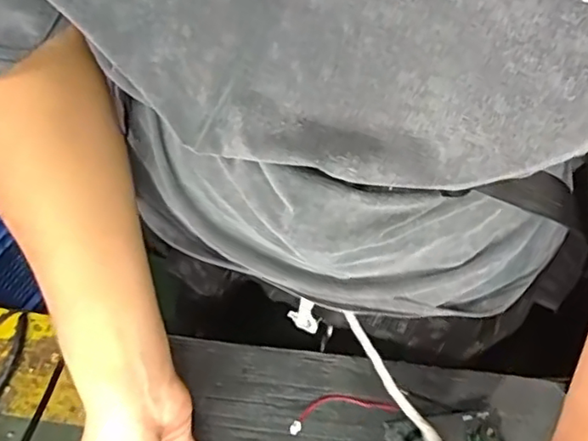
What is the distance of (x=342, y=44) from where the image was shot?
0.935 feet

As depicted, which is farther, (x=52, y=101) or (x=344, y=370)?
(x=344, y=370)

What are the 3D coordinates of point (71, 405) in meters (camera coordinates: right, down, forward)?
(-0.195, 0.162, 0.527)

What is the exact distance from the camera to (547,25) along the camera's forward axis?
0.217 metres

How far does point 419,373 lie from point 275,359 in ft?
0.419

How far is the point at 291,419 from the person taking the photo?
20.50 inches

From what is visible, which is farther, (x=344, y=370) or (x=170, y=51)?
(x=344, y=370)

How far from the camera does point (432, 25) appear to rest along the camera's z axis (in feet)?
0.862

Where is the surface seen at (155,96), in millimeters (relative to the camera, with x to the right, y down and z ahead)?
(-75, -67, 324)

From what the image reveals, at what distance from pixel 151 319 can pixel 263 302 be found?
839mm

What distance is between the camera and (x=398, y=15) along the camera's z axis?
0.875 ft

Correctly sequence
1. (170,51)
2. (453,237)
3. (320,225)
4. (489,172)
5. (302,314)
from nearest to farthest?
(489,172) < (170,51) < (320,225) < (453,237) < (302,314)

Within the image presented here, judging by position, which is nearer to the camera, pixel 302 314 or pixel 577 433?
pixel 577 433

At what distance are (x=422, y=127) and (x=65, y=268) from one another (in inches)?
8.70

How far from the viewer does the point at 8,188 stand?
0.335 meters

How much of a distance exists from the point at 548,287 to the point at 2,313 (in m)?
0.480

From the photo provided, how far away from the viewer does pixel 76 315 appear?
1.209 feet

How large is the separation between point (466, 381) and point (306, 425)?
0.477ft

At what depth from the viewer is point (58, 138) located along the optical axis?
338 millimetres

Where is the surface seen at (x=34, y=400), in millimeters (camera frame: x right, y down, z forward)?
(-229, 159, 532)

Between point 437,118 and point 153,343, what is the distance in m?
0.226

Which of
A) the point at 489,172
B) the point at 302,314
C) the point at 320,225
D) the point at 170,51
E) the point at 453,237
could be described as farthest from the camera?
the point at 302,314

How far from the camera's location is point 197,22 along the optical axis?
29.9cm
